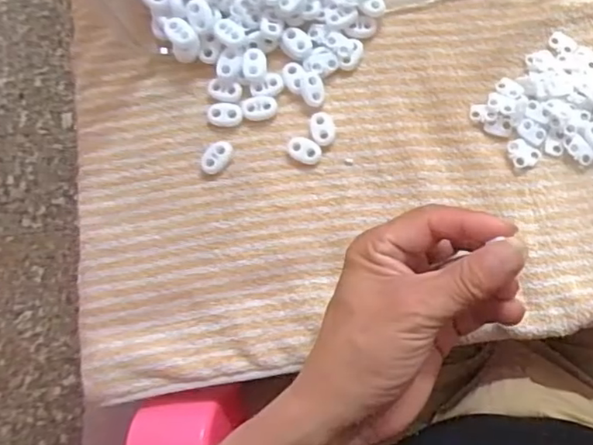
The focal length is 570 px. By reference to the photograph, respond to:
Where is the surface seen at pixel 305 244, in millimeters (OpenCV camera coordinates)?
(7, 13, 368)

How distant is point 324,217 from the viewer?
1.209ft

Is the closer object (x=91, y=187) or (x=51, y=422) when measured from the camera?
(x=91, y=187)

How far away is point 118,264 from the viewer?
1.286 ft

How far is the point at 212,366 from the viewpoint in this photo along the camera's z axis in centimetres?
36.7

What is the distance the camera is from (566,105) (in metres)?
0.338

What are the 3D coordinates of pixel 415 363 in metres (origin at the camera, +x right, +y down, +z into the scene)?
(0.056, 0.065, 0.268)

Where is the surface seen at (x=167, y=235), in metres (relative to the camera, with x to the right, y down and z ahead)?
(-0.077, 0.006, 0.388)

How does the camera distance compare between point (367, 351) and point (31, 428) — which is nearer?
point (367, 351)

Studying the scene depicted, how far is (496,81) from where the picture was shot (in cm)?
36.0

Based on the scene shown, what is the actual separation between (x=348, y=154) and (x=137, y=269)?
5.82 inches

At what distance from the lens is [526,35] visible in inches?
14.03

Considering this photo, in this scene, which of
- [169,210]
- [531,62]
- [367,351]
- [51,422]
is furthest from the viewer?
[51,422]

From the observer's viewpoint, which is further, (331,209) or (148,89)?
(148,89)

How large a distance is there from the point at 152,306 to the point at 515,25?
29.7cm

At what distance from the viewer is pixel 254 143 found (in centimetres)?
38.7

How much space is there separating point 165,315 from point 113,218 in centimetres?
7.0

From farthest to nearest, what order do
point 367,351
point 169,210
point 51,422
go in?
1. point 51,422
2. point 169,210
3. point 367,351

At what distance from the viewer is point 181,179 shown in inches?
15.46

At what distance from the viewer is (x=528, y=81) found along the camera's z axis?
34.8cm

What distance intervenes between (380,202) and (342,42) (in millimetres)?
111

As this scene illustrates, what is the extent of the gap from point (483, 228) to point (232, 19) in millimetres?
221

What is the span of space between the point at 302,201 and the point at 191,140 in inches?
3.30
